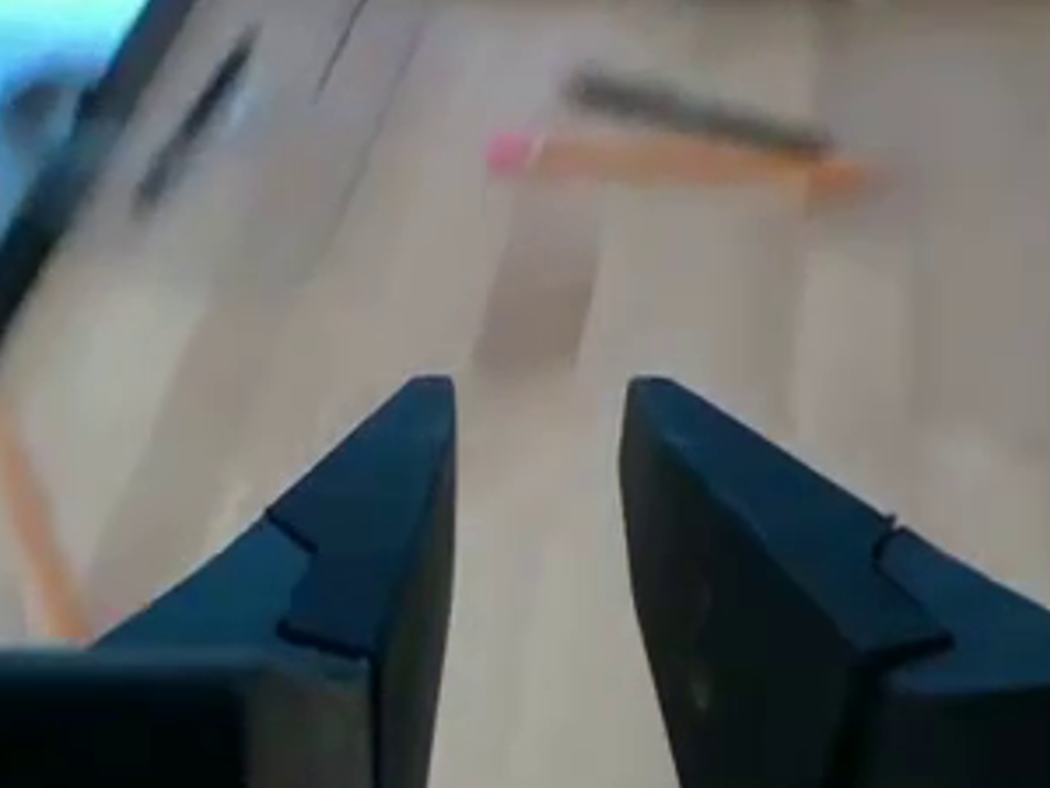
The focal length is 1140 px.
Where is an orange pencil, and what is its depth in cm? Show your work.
Location: (621, 159)
Edge pixels: (488, 152), (869, 172)
Apparent span = √((869 - 488)² + (172 - 152)²) = 382 px
True span ≈ 19.3 cm
Depth = focal length · true span / apparent span = 1140 · 19.3 / 382 = 57.6 cm
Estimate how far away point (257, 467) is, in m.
0.503
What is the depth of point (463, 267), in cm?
55.9
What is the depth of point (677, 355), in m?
0.505
